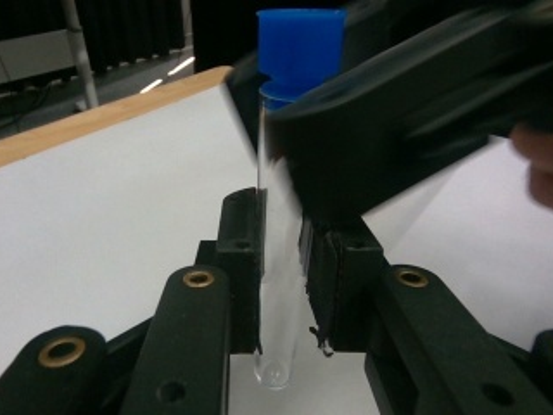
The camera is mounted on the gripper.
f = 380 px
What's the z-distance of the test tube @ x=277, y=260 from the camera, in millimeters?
Estimated at 87 mm.

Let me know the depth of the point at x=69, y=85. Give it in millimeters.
Roughly 2001 mm from the viewpoint.

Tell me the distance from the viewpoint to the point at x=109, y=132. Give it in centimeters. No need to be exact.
41 cm.

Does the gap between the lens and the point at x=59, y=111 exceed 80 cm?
Yes.

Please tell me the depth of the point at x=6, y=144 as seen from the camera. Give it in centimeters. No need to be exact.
Close to 41 cm.

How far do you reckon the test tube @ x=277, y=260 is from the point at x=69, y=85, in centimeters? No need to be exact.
~234 cm

